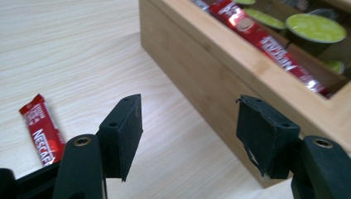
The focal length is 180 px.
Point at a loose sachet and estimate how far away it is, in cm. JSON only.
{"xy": [41, 128], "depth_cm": 16.1}
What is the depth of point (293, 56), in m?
0.168
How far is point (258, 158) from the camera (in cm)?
8.3
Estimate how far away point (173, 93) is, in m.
0.214
